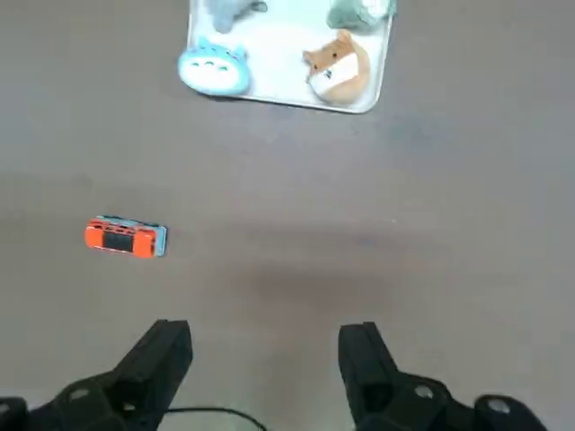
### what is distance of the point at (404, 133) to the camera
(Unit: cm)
55.3 cm

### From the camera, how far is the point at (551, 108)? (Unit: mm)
538 mm

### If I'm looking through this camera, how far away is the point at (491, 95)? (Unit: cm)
53.8 cm

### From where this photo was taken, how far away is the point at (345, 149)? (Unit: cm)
56.0 cm

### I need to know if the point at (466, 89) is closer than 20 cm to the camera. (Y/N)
N

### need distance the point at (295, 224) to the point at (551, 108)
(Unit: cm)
44.2 cm

